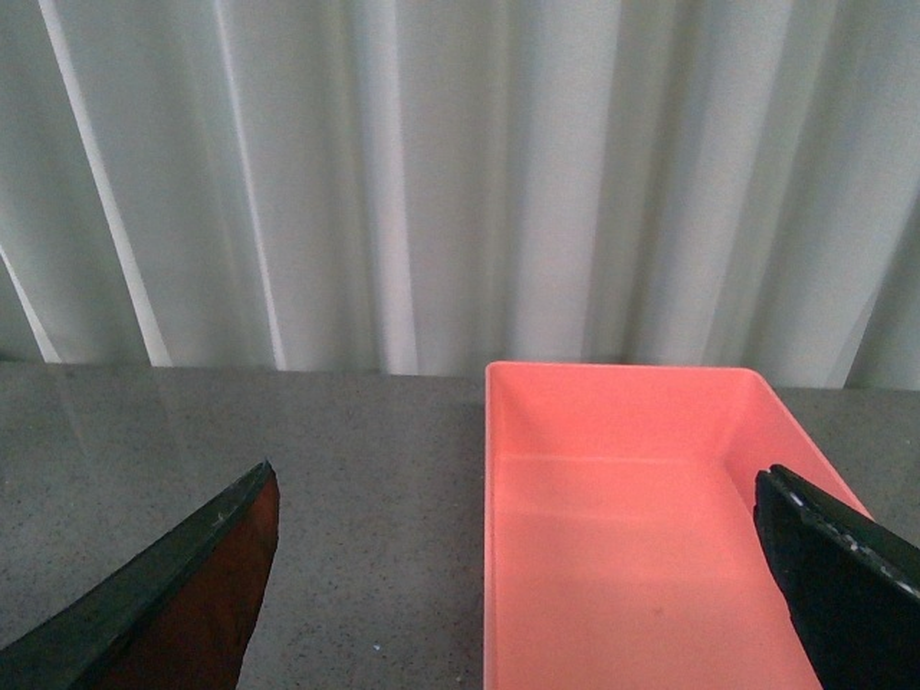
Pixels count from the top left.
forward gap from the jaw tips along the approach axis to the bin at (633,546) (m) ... 0.246
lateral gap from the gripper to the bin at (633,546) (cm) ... right by 13.1
